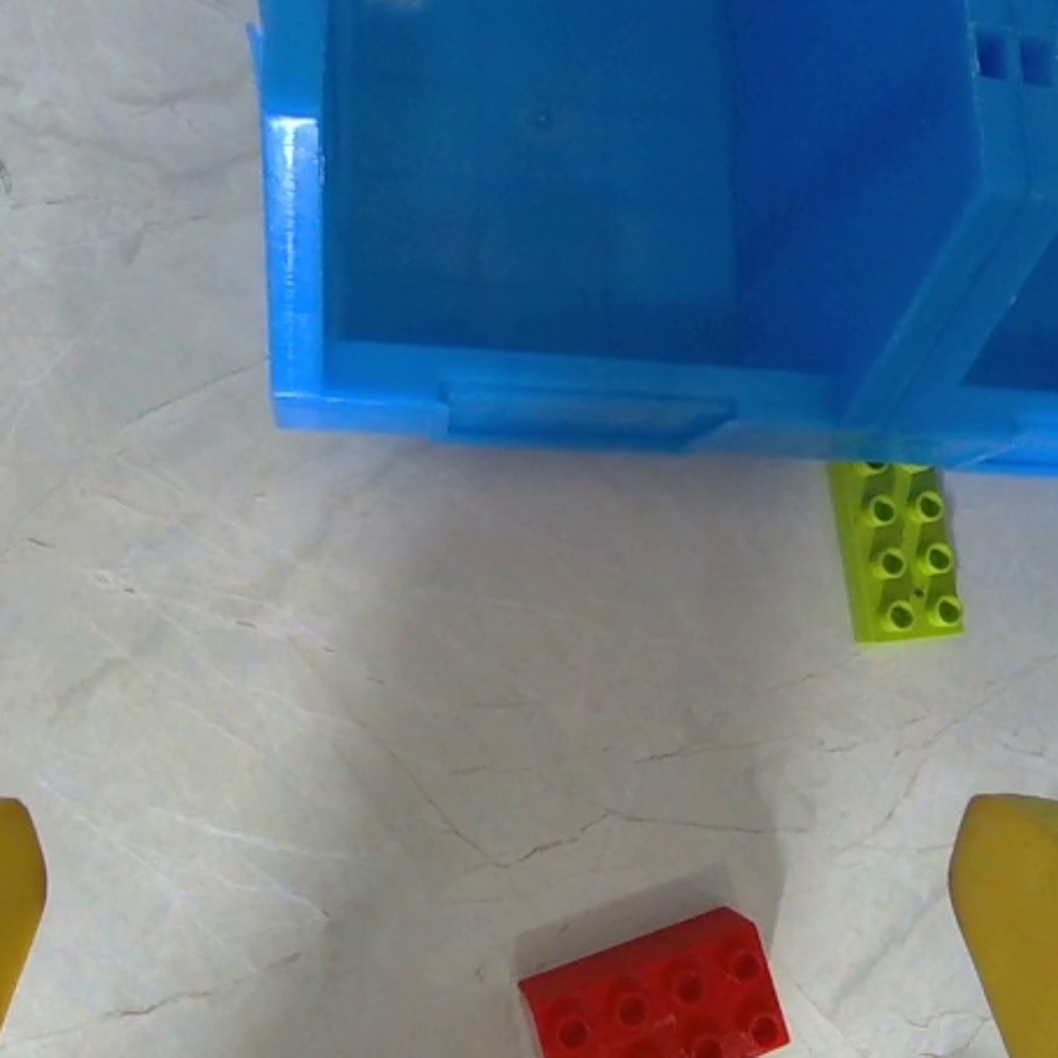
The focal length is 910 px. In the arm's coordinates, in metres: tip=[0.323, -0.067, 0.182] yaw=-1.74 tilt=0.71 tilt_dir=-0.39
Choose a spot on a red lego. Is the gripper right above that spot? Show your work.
Red lego: at (683, 989)
Where the gripper would land: (384, 768)
Gap right in the picture ~ 0.077 m
Gap up in the picture ~ -0.056 m
Picture right, in the arm's axes = (cos(yaw), sin(yaw)) = (cos(-1.74), sin(-1.74)) = (-0.168, -0.986)
Picture up, in the arm's axes = (-sin(yaw), cos(yaw)) = (0.986, -0.168)
Move = gap right * picture right + gap up * picture up = 0.077 * (-0.168, -0.986) + (-0.056) * (0.986, -0.168) = (-0.068, -0.067) m
Goal = tip + move = (0.323, -0.067) + (-0.068, -0.067) = (0.255, -0.134) m
Length of the move = sqrt((-0.068)**2 + (-0.067)**2) = 0.095 m
Lined up (within 0.02 m)? 0.095 >= 0.02, so no
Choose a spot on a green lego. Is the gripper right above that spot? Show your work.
Green lego: at (889, 506)
Where the gripper would land: (384, 768)
Gap right in the picture ~ 0.151 m
Gap up in the picture ~ 0.074 m
Picture right, in the arm's axes = (cos(yaw), sin(yaw)) = (cos(-1.74), sin(-1.74)) = (-0.168, -0.986)
Picture up, in the arm's axes = (-sin(yaw), cos(yaw)) = (0.986, -0.168)
Move = gap right * picture right + gap up * picture up = 0.151 * (-0.168, -0.986) + 0.074 * (0.986, -0.168) = (0.048, -0.161) m
Goal = tip + move = (0.323, -0.067) + (0.048, -0.161) = (0.371, -0.228) m
Length of the move = sqrt(0.048**2 + (-0.161)**2) = 0.168 m
Lined up (within 0.02 m)? 0.168 >= 0.02, so no
